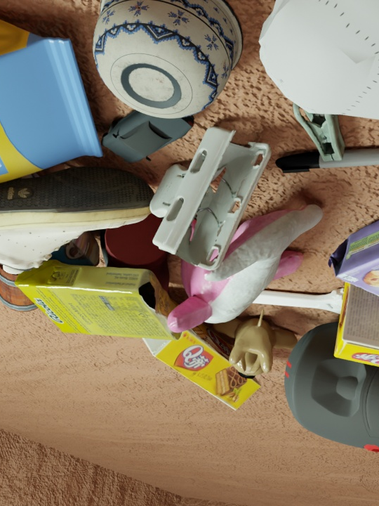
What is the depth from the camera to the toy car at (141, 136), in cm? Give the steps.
Opposite edges: (121, 157), (192, 116)
True size across the view ≈ 7.7 cm
Size in the image = √((192 - 121)² + (157 - 116)²) = 82 px
Focal length ≈ 640 px
Distance from the camera = focal length · true size / size in the image = 640 · 7.7 / 82 = 60.1 cm
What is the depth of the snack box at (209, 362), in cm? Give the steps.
Opposite edges: (142, 339), (241, 405)
True size across the view ≈ 18.6 cm
Size in the image = √((241 - 142)² + (405 - 339)²) = 119 px
Distance from the camera = focal length · true size / size in the image = 640 · 18.6 / 119 = 100.0 cm
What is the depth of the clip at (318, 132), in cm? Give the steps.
Opposite edges: (293, 103), (328, 161)
True size across the view ≈ 5.8 cm
Size in the image = √((328 - 293)² + (161 - 103)²) = 68 px
Distance from the camera = focal length · true size / size in the image = 640 · 5.8 / 68 = 54.6 cm
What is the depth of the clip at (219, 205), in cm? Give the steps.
Opposite edges: (233, 130), (176, 255)
True size across the view ≈ 13.0 cm
Size in the image = √((233 - 176)² + (255 - 130)²) = 137 px
Distance from the camera = focal length · true size / size in the image = 640 · 13.0 / 137 = 60.7 cm
